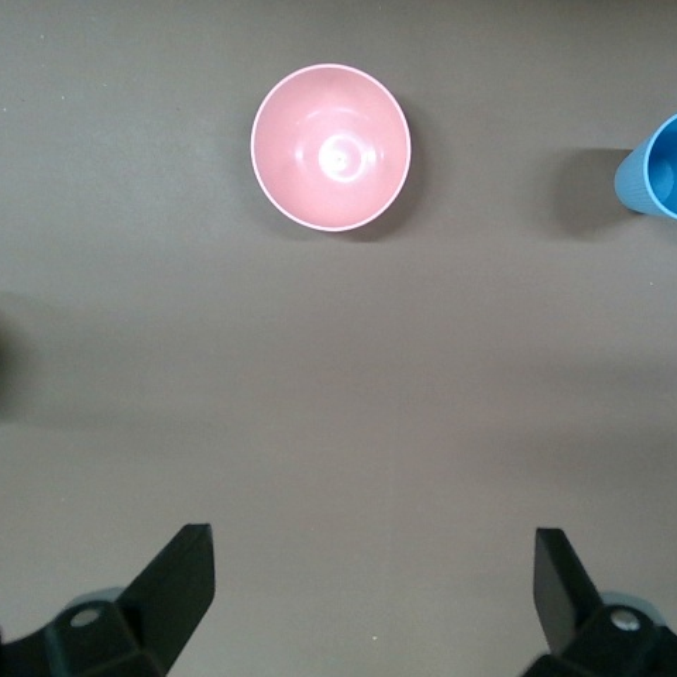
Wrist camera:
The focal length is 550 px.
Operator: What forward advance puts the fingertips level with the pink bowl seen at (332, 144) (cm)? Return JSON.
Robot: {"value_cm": 35.7}
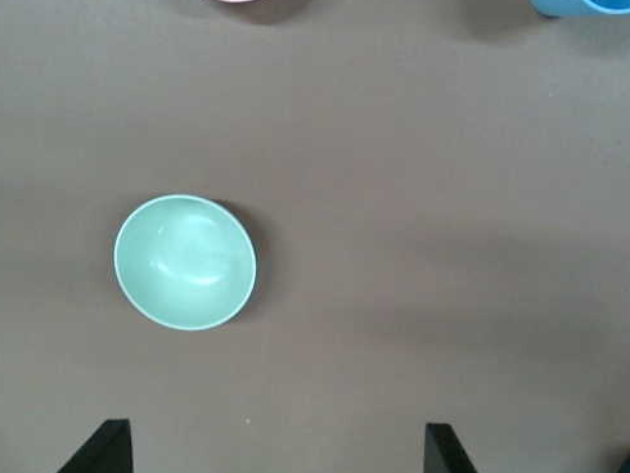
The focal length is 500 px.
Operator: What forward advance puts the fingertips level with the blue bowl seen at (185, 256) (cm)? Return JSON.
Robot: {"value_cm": 35.9}
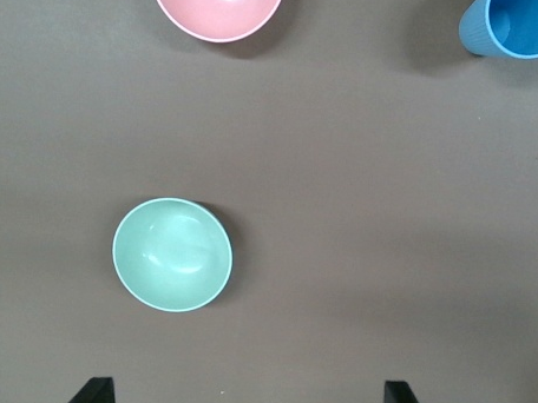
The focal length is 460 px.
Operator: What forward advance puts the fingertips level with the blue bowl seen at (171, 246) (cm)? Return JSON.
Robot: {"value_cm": 39.8}
